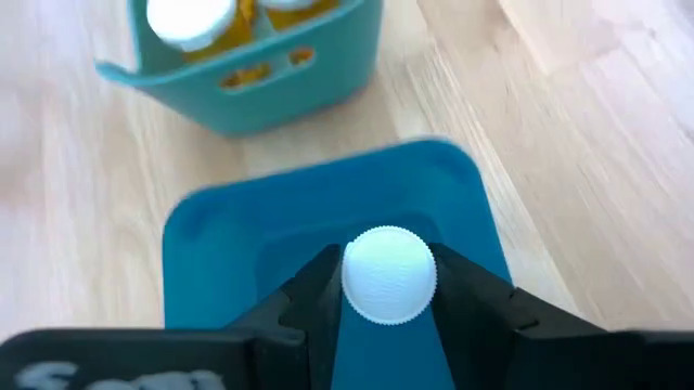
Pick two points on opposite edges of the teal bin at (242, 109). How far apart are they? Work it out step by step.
Actual size ≈ 13.6 cm
Opposite edges: (97, 67), (373, 67)
Size in the image = 373 - 97 = 276 px
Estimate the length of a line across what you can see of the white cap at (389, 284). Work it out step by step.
Actual size ≈ 2.5 cm
Opposite edges: (389, 226), (389, 324)
Size in the image = 324 - 226 = 98 px
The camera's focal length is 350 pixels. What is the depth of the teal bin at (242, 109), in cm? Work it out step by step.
Distance from the camera = focal length * actual size / size in the image = 350 * 13.6 / 276 = 17.2 cm
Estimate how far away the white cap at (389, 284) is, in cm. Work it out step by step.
Distance from the camera = focal length * actual size / size in the image = 350 * 2.5 / 98 = 8.9 cm
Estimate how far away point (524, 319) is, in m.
0.060
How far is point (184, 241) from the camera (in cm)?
14.5
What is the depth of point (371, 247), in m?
0.095
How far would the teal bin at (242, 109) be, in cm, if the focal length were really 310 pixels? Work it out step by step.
Distance from the camera = focal length * actual size / size in the image = 310 * 13.6 / 276 = 15.3 cm
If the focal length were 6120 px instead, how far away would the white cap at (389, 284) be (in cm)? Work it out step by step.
Distance from the camera = focal length * actual size / size in the image = 6120 * 2.5 / 98 = 156.1 cm
